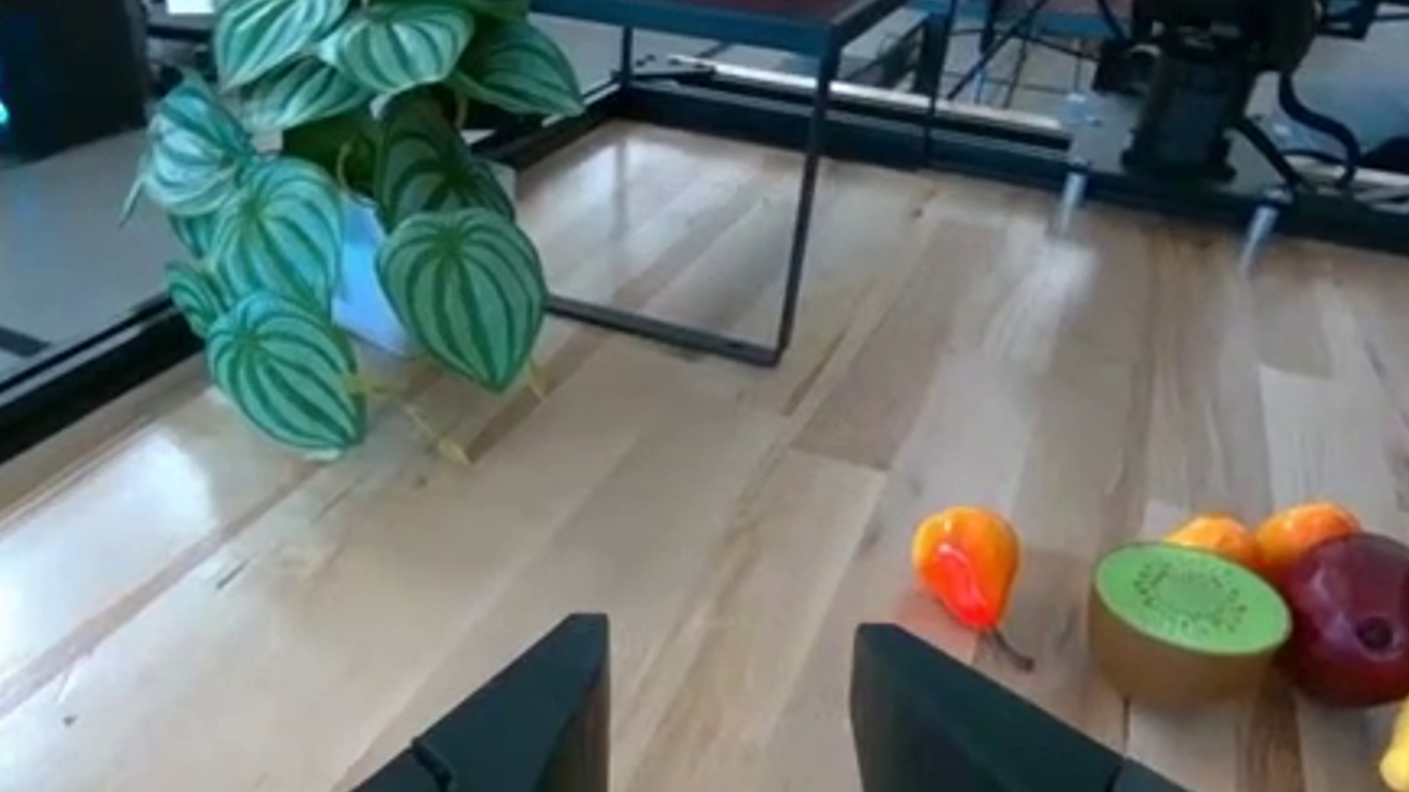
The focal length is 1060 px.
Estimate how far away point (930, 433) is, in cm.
41.4
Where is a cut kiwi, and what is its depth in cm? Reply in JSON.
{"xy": [1186, 611], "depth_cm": 28.1}
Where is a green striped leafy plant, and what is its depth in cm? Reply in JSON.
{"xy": [361, 56], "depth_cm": 36.1}
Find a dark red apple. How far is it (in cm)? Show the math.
Location: (1381, 618)
Endpoints: (1373, 537), (1373, 705)
Size in pixels = 705 - 537 = 168 px
True size ~ 4.7 cm
Depth = focal length * true size / size in pixels = 1060 * 4.7 / 168 = 29.7 cm
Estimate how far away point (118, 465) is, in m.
0.361
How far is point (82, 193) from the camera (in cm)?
294.5
